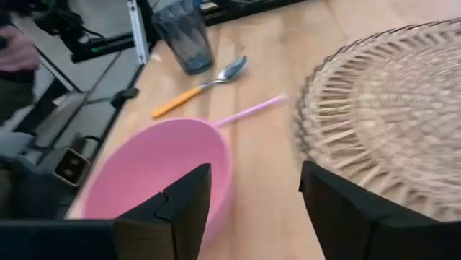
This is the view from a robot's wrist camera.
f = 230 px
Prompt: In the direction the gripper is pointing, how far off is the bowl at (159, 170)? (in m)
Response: 0.149 metres

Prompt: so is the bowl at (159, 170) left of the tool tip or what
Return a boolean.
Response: true

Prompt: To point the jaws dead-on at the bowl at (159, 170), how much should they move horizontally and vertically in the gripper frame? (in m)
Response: left by 0.097 metres, then down by 0.085 metres

